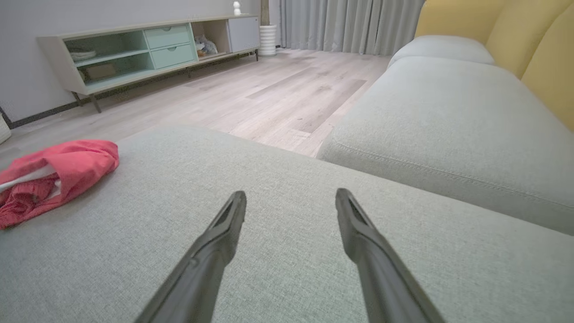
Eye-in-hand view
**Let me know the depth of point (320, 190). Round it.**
12in

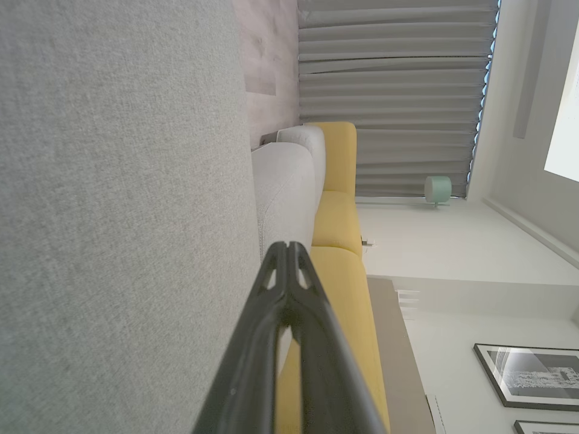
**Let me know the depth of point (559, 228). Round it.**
96in

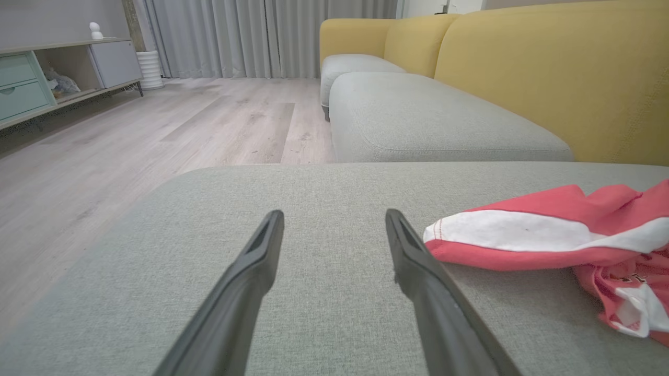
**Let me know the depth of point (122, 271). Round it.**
9in

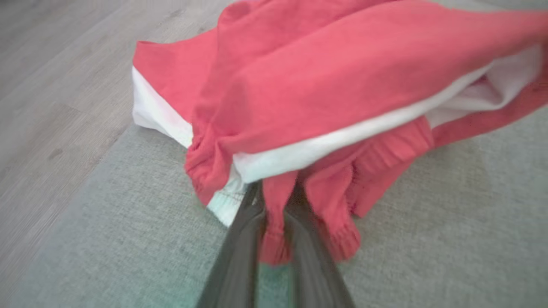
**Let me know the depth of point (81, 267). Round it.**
4in

